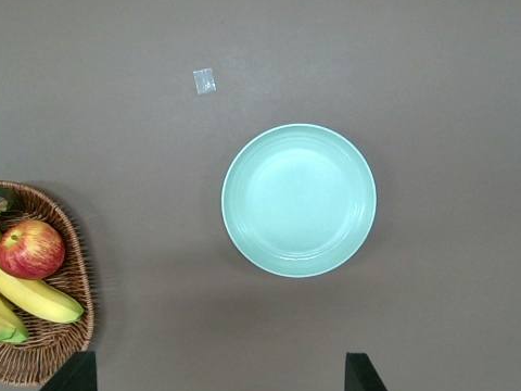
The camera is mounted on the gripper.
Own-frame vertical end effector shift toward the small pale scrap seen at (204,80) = Up.
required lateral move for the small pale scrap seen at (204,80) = Left.
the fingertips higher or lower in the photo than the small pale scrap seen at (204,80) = Lower.
